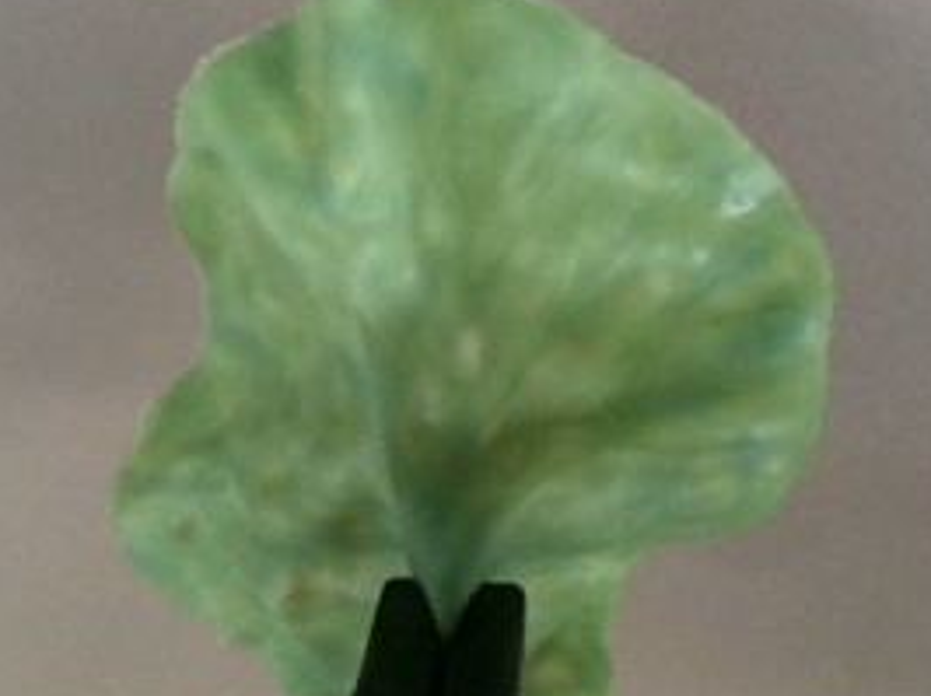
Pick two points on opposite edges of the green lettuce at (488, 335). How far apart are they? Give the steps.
Physical span ≈ 7.0 cm
Edge pixels: (442, 618), (543, 1)
Span in pixels = √((543 - 442)² + (618 - 1)²) = 625 px
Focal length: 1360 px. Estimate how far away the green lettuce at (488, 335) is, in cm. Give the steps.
Depth = focal length × physical span / span in pixels = 1360 × 7.0 / 625 = 15.2 cm
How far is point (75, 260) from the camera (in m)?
0.283
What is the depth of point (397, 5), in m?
0.154
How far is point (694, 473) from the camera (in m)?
0.154
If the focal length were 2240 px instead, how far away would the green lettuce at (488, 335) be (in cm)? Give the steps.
Depth = focal length × physical span / span in pixels = 2240 × 7.0 / 625 = 25.1 cm
